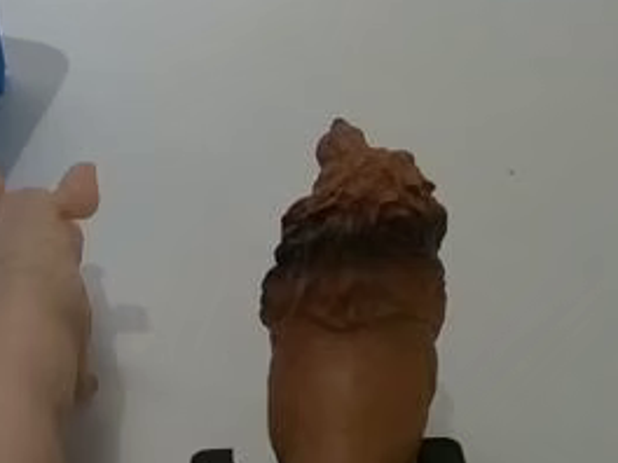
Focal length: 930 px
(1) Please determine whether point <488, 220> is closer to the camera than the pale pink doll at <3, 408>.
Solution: No.
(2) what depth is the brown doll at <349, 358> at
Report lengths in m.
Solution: ~0.161 m.
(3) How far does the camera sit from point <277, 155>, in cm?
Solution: ~27.6 cm.
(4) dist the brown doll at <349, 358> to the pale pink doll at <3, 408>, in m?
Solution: ~0.059 m.
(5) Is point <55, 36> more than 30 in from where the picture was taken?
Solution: No.
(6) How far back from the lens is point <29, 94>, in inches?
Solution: ~11.4 in.
